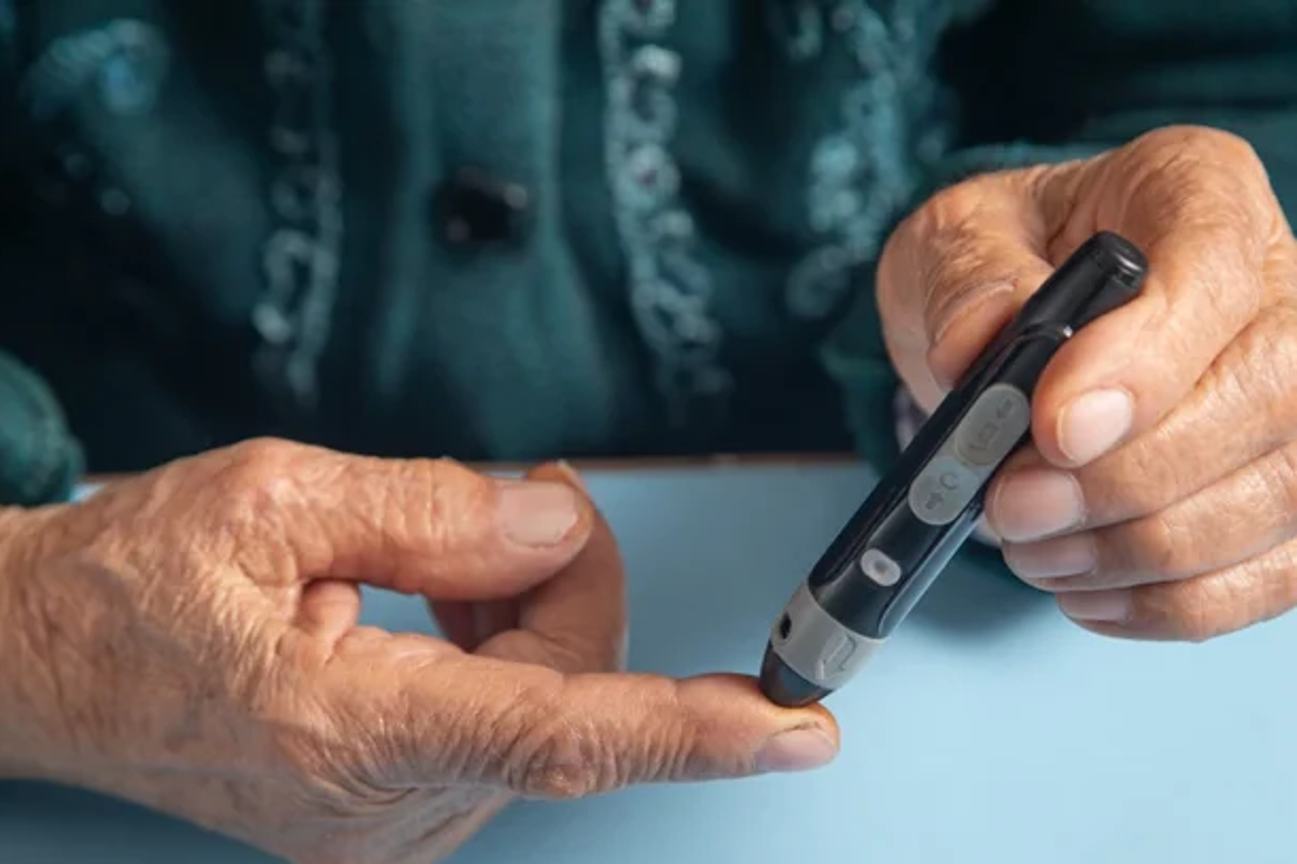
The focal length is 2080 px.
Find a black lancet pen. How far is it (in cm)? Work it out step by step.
Position in the image: (935, 487)
Endpoints: (777, 703), (1117, 236)
Apparent size = √((1117 - 777)² + (703 - 236)²) = 578 px
Real size ≈ 9.3 cm
Depth = focal length × real size / apparent size = 2080 × 9.3 / 578 = 33.5 cm
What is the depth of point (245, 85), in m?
0.472
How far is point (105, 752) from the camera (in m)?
0.385
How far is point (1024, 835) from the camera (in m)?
0.402
